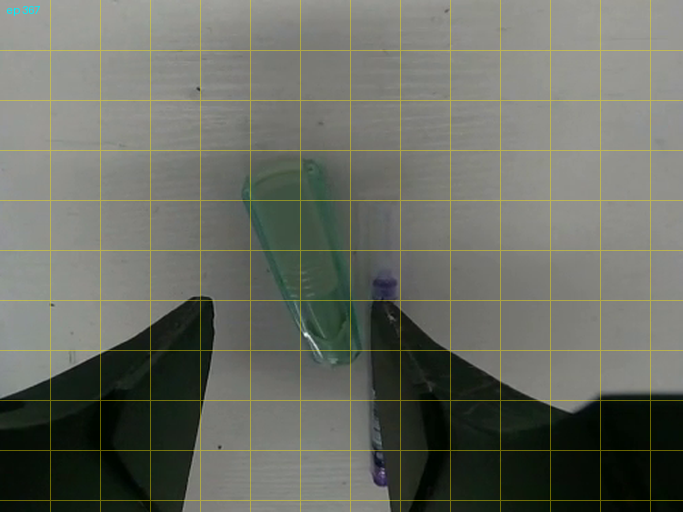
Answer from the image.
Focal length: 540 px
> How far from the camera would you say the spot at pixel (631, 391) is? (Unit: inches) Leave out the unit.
9.4
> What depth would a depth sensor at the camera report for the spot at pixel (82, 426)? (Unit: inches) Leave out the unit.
2.6
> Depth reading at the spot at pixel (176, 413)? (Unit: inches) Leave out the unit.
4.3
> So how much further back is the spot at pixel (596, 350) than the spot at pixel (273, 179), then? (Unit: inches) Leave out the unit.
2.3
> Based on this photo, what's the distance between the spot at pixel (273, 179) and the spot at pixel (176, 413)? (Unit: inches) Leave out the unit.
3.3
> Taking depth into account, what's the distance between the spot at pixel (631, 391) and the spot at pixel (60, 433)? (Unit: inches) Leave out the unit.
9.5
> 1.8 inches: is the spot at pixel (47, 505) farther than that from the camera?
yes
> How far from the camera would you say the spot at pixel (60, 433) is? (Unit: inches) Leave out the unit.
2.4
